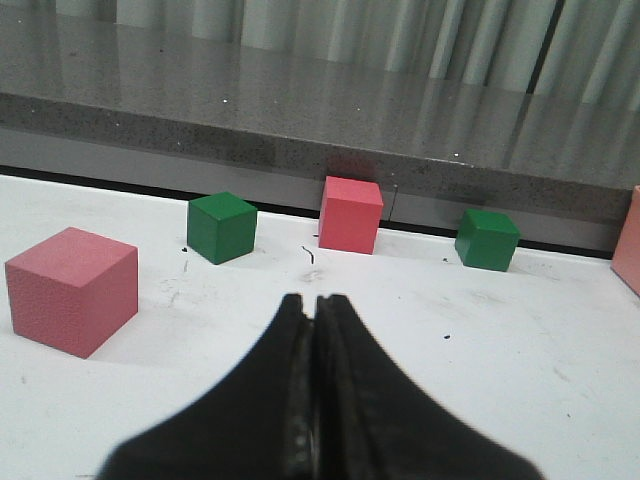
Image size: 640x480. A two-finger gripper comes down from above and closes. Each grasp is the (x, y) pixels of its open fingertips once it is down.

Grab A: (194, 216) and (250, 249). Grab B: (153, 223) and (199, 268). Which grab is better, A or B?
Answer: A

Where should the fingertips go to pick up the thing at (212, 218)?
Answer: [[176, 231], [262, 232]]

